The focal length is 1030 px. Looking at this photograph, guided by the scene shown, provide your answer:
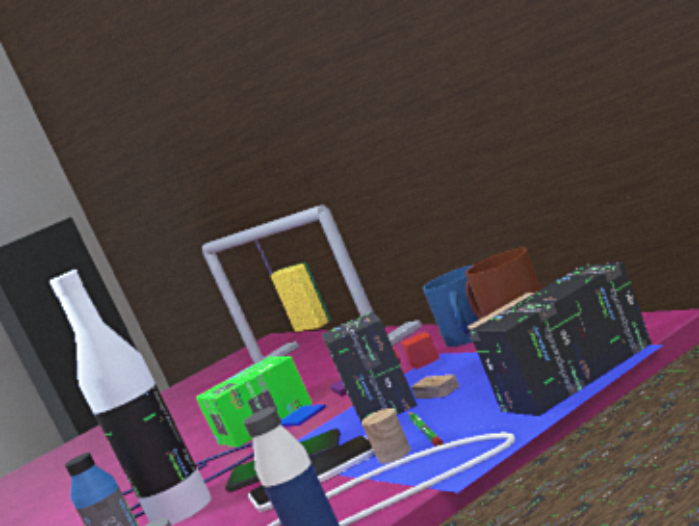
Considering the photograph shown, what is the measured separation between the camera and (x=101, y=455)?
5.403ft

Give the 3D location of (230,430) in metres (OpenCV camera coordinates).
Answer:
(-0.158, 0.222, 1.345)

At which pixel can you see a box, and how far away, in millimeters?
(561, 338), 1014 millimeters

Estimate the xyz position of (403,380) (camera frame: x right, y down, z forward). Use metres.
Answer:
(0.063, 0.138, 1.193)

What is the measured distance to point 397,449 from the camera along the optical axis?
1.044 metres

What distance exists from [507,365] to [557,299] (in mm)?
82

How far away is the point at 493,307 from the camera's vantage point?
124.5 cm

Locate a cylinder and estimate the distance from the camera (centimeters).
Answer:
(386, 436), 104.1 centimeters

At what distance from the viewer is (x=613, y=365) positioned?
1.042 metres

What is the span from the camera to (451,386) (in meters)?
1.192

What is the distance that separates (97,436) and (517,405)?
1.013 meters

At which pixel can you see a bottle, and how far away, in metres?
(295, 492), 0.856 metres

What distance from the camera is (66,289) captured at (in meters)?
1.132

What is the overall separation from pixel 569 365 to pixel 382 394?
0.843 ft

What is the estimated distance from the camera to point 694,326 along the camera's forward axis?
43.19 inches

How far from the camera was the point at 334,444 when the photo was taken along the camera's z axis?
1.161 meters
